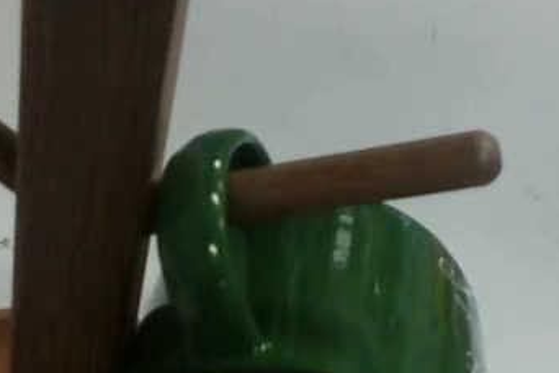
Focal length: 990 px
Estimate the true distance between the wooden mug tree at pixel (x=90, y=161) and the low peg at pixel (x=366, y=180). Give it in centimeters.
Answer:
About 4.8 centimeters.
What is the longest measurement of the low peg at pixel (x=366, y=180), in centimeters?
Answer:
About 4.8 centimeters.
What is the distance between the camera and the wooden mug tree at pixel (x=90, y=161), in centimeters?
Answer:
About 16.8 centimeters.
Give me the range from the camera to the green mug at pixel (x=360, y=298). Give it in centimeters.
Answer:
About 19.0 centimeters.
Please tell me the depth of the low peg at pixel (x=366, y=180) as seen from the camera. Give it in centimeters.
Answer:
About 17.2 centimeters.
